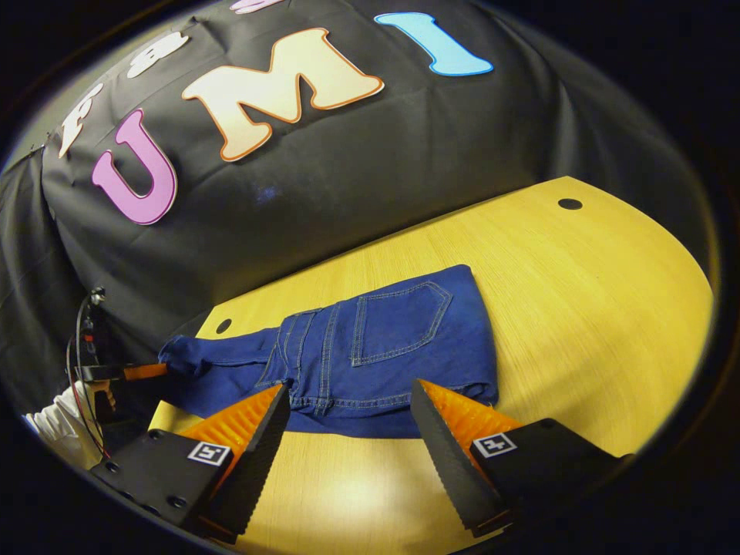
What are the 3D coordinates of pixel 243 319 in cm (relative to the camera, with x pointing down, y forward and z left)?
(11.2, 51.6, 29.7)

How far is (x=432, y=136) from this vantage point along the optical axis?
403mm

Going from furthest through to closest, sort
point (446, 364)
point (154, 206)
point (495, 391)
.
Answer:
point (154, 206) → point (446, 364) → point (495, 391)

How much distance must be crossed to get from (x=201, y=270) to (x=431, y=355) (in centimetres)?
60.0

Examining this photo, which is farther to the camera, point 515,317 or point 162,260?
point 162,260

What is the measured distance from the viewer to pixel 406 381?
0.652ft

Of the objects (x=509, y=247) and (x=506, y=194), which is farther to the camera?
(x=506, y=194)

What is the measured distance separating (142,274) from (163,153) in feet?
1.34

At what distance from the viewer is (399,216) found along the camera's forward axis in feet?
1.70

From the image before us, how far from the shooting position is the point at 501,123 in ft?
1.24

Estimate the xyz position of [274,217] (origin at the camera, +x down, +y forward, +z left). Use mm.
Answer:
(-146, 481, 200)

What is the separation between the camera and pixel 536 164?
0.44 meters

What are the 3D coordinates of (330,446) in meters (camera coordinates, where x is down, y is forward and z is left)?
(0.200, 0.197, 0.036)

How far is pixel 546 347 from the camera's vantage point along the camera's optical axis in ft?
0.66

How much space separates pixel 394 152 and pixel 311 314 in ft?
1.22

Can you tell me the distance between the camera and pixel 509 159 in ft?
1.42

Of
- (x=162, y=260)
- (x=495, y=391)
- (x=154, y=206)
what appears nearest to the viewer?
(x=495, y=391)

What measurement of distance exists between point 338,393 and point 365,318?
0.350ft

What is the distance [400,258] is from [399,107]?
1.130 ft

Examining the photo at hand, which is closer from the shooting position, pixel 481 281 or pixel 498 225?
pixel 481 281

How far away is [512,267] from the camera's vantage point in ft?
1.03

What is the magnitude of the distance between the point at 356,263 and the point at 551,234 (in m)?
0.39

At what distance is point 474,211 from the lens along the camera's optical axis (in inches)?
19.19
